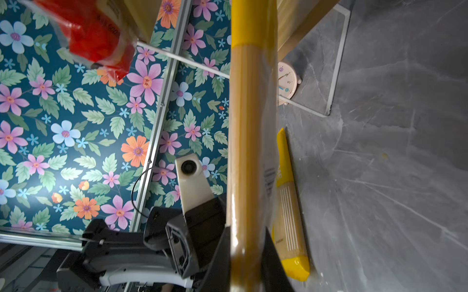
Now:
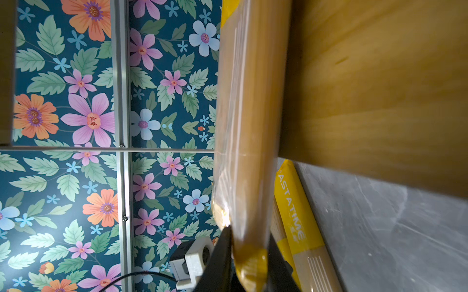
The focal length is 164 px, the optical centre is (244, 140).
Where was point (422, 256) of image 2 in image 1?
[342, 164]
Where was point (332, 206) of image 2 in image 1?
[303, 155]
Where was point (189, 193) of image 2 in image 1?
[200, 159]
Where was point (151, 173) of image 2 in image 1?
[176, 133]
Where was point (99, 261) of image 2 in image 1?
[121, 193]
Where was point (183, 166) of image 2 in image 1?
[201, 135]
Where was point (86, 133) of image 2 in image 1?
[139, 89]
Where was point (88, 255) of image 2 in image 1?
[114, 185]
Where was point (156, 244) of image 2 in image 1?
[165, 194]
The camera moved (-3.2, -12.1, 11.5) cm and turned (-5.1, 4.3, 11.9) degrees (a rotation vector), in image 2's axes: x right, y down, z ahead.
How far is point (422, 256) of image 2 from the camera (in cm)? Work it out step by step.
Match in image 1: (342, 164)
Lens distortion: small, but non-square pixels can throw off triangulation
Depth: about 15.3 cm
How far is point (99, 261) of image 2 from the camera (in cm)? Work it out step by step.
Match in image 1: (121, 193)
Lens distortion: small, but non-square pixels can throw off triangulation
Depth: about 53.0 cm
